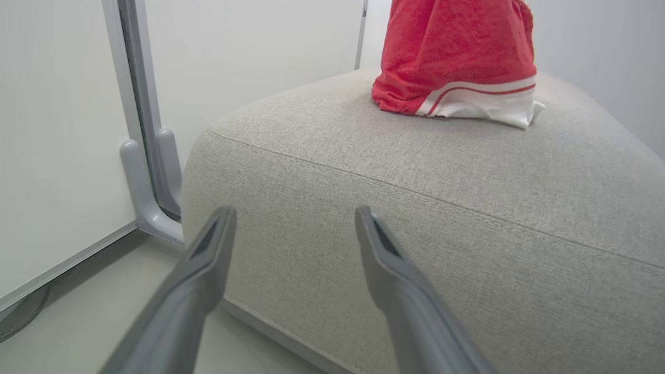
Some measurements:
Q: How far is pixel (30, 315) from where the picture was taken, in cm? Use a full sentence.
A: From the viewpoint of this photo, pixel (30, 315) is 45.4 cm away.
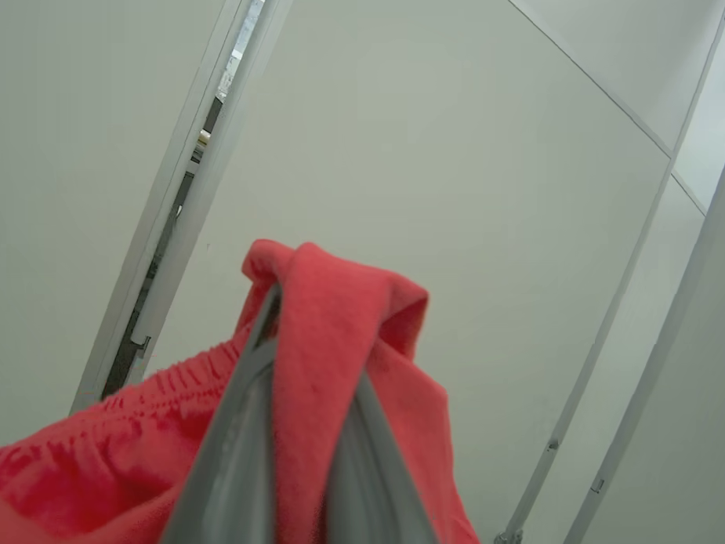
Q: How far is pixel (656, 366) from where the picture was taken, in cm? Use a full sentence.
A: From the viewpoint of this photo, pixel (656, 366) is 89.8 cm away.
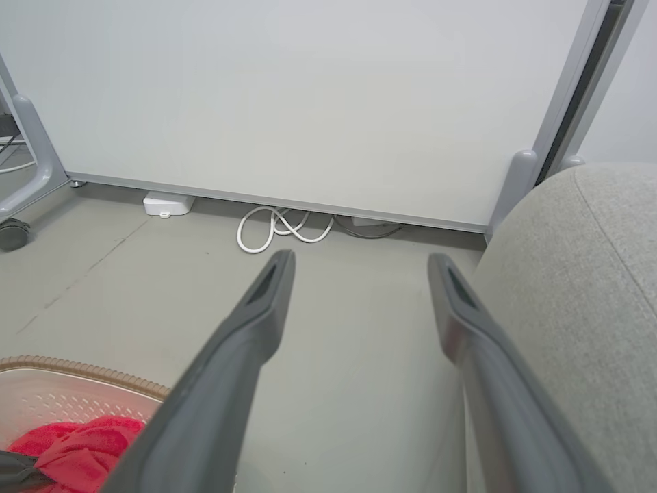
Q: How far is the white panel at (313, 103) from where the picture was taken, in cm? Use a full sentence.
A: From the viewpoint of this photo, the white panel at (313, 103) is 55.9 cm away.
